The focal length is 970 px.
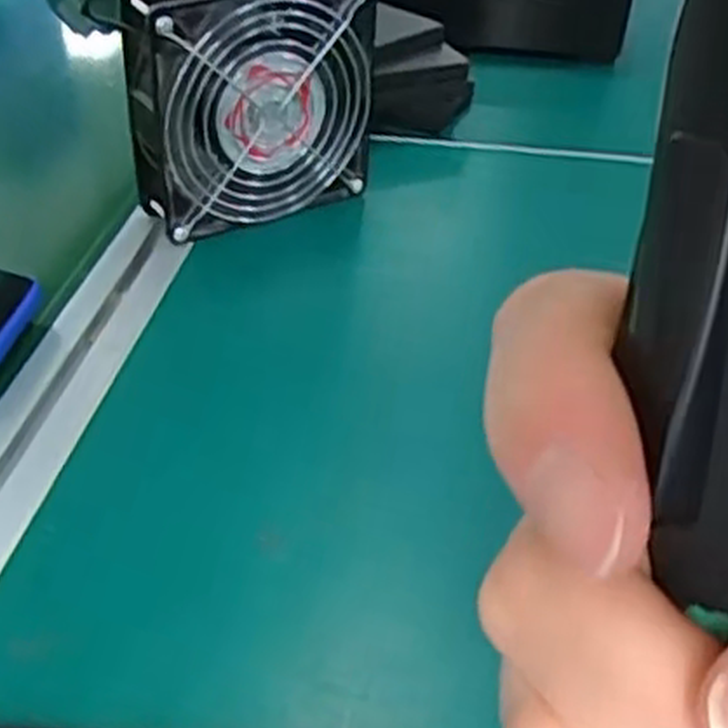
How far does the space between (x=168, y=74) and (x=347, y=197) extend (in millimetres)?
130

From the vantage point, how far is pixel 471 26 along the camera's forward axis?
0.722 m

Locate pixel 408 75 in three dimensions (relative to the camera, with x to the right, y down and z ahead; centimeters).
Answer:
(2.6, -17.2, 58.4)

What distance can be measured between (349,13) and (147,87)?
103 mm

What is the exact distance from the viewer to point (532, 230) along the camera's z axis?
55.7 centimetres

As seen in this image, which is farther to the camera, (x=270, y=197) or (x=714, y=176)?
(x=270, y=197)

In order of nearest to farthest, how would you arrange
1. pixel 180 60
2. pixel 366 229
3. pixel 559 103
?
pixel 180 60, pixel 366 229, pixel 559 103

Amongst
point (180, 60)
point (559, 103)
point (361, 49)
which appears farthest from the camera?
point (559, 103)

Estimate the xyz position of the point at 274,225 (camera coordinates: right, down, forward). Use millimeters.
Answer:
(-47, -72, 501)

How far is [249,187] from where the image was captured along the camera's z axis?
0.483m

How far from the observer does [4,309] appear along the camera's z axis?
0.424m

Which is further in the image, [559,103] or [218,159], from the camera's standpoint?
[559,103]

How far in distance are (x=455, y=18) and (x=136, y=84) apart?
336 millimetres

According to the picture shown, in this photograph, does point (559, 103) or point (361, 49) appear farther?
point (559, 103)

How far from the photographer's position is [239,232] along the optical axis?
495mm

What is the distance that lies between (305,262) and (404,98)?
0.470ft

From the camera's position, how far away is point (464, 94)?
59.9 cm

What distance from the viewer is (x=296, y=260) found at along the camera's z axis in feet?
1.651

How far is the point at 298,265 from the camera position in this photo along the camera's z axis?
503 millimetres

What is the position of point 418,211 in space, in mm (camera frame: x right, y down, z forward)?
(30, -86, 548)

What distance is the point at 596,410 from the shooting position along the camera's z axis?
103mm

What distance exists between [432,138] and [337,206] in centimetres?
10.0
